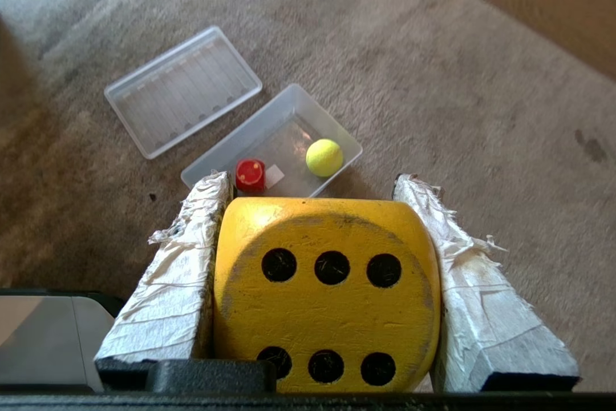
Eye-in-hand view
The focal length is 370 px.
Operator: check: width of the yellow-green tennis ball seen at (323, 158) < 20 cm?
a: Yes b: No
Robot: a
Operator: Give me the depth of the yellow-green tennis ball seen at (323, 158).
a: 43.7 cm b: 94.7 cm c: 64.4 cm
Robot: c
